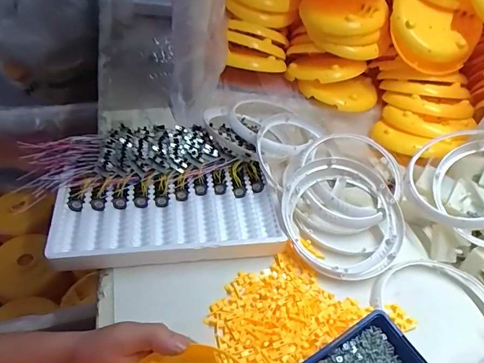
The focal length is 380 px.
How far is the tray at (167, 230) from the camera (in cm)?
59.5
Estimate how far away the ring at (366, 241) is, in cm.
60.9
